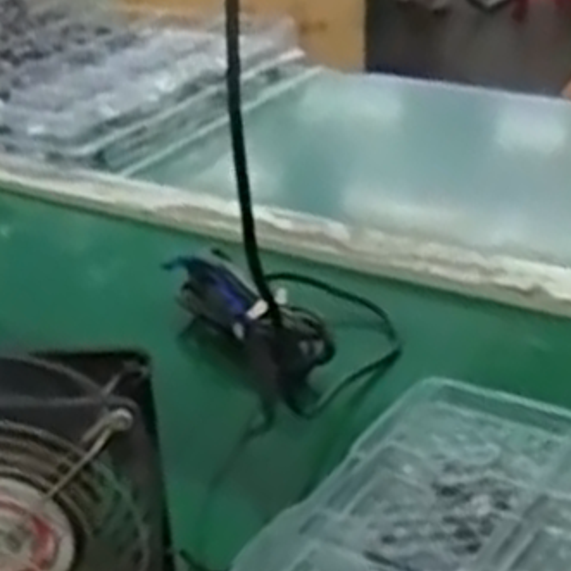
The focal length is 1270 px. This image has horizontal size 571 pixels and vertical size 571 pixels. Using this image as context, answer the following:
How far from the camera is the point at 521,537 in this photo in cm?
51.8

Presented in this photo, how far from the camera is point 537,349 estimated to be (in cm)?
71.7

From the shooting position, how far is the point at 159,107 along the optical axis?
1.058 meters

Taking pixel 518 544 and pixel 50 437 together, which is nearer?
pixel 50 437

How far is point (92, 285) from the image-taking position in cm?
82.6

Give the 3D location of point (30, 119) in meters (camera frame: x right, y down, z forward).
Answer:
(-0.206, -0.133, 1.024)

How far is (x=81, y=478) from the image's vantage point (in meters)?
0.454

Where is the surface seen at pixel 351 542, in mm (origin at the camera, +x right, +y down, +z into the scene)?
(28, 107, 526)

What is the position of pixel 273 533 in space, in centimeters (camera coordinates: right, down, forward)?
(-0.5, 10.0, 50.6)

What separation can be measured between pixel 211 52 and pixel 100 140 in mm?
240

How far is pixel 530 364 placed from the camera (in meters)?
0.708

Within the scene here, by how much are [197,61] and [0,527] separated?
779mm

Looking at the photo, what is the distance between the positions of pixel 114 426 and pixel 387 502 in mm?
158

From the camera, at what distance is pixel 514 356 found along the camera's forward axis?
714mm

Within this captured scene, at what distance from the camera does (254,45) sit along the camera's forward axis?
1148 millimetres

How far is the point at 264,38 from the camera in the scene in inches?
45.28

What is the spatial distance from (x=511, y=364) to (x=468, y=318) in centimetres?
4.0

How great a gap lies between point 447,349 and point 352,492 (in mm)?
192

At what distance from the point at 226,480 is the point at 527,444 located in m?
0.187
